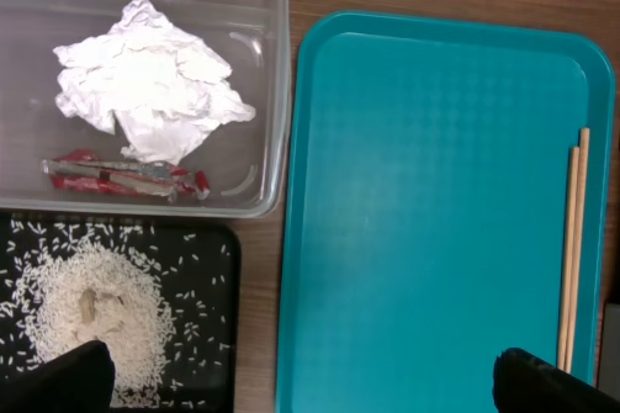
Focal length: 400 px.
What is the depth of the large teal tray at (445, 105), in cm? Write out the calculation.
Actual size ≈ 30.4 cm
Opposite edges: (286, 224), (601, 249)
Size in pixels = √((601 - 286)² + (249 - 224)²) = 316 px
Depth = focal length × actual size / size in pixels = 400 × 30.4 / 316 = 38.5 cm
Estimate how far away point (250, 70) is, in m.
0.363
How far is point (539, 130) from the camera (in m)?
0.390
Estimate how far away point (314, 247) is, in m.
0.374
